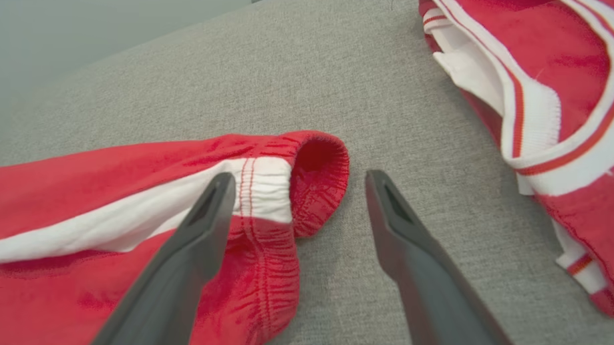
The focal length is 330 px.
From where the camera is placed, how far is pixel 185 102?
24.7cm

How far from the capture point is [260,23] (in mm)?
291

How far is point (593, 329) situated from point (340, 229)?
98 millimetres

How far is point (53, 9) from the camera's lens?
22.94 inches

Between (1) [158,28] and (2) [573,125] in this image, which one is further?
(1) [158,28]

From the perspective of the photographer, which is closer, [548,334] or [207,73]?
[548,334]

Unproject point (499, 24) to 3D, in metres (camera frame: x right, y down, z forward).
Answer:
(0.099, -0.077, 0.168)

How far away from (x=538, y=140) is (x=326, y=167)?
86mm

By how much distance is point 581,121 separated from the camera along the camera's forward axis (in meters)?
0.126

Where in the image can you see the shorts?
[28, 236]

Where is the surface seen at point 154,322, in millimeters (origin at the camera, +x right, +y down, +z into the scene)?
(-29, 29, 63)

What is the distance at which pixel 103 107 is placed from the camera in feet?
0.939

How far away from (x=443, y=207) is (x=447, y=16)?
0.101m

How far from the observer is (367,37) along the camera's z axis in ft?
0.744

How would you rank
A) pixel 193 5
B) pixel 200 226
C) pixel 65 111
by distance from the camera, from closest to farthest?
pixel 200 226 < pixel 65 111 < pixel 193 5

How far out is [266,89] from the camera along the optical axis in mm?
226

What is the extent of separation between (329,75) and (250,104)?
5.7 cm

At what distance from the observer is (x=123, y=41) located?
2.150 feet
